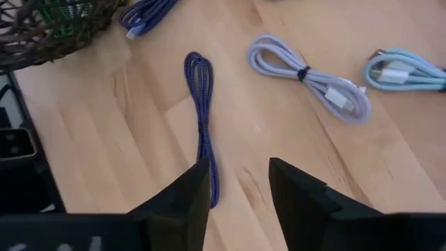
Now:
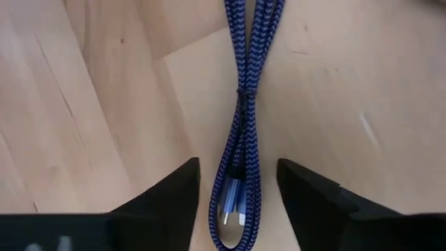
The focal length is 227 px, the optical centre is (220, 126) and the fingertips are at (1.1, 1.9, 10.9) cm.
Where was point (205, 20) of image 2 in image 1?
[181, 93]
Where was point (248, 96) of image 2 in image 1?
[202, 123]
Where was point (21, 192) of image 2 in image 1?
[91, 203]
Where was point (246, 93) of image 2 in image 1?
[203, 122]
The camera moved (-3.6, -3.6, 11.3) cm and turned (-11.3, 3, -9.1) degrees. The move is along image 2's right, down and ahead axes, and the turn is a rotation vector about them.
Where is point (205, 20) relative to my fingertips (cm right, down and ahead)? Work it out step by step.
Same point in image 1: (181, 93)
Lens distortion: small
Without the rotation = (181, 93) rotated by (11.3, -3, 9.1) degrees = (176, 38)
Parallax in x = 176 - 205 = -29 px
Pixels from centre = 176 - 220 = -44 px
Depth = (focal length * move right - pixels from centre * move ahead) / parallax = (227 * (-3.6) - (-44) * 11.3) / (-29) = (-817.2 - (-497.2)) / (-29) = -320 / (-29) = 11.0 cm
Right of the camera = (x - centre x) * depth / focal length = (205 - 220) * 11.0 / 227 = -0.7 cm
Down from the camera = (y - centre y) * depth / focal length = (20 - 126) * 11.0 / 227 = -5.1 cm
Offset = (right, down, depth) - fingertips = (-0.7, -5.1, 11.0) - (1.1, 1.9, 10.9) = (-1.8, -7.0, 0.1) cm
Would the fingertips close on that exact spot? no
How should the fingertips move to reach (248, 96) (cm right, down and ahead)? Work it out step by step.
Same point in image 1: (202, 123)
Lens distortion: small
Without the rotation = (202, 123) rotated by (11.3, -3, 9.1) degrees = (194, 74)
Parallax in x = 194 - 248 = -54 px
Pixels from centre = 194 - 220 = -26 px
Depth = (focal length * move right - pixels from centre * move ahead) / parallax = (227 * (-3.6) - (-26) * 11.3) / (-54) = (-817.2 - (-293.8)) / (-54) = -523.4 / (-54) = 9.7 cm
Right of the camera = (x - centre x) * depth / focal length = (248 - 220) * 9.7 / 227 = 1.2 cm
Down from the camera = (y - centre y) * depth / focal length = (96 - 126) * 9.7 / 227 = -1.3 cm
Offset = (right, down, depth) - fingertips = (1.2, -1.3, 9.7) - (1.1, 1.9, 10.9) = (0.1, -3.2, -1.2) cm
Would the fingertips close on that exact spot? no
